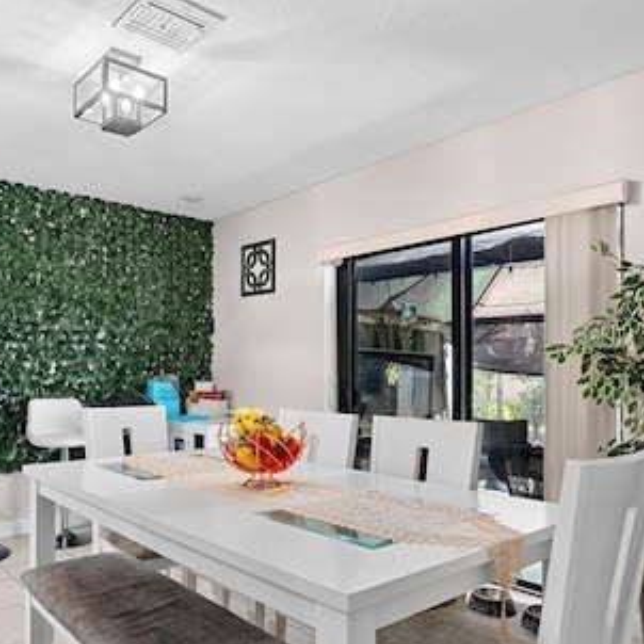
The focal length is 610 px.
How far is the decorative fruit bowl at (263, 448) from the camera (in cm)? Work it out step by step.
Endpoints: (219, 447), (306, 447)
True span ≈ 30.1 cm
Span in the image = 306 - 219 = 87 px
Depth = focal length × true span / span in the image = 610 × 30.1 / 87 = 211.0 cm
